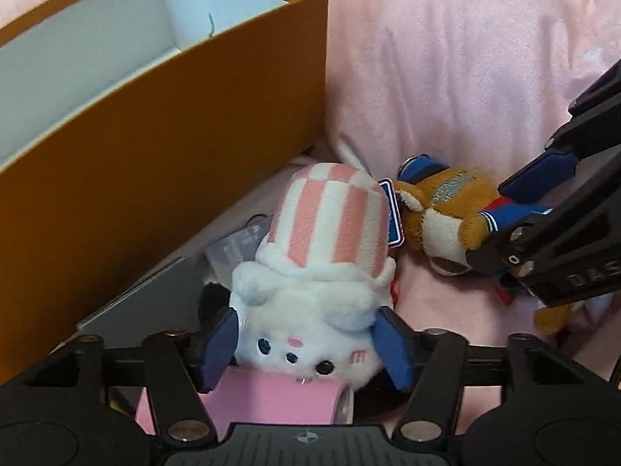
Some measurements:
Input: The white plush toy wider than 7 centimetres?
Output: no
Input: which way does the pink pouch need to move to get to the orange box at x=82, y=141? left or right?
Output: left
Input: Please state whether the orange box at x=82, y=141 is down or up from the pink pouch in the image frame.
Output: up
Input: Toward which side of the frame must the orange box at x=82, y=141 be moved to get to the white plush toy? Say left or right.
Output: right
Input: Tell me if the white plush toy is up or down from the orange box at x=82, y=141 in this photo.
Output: down
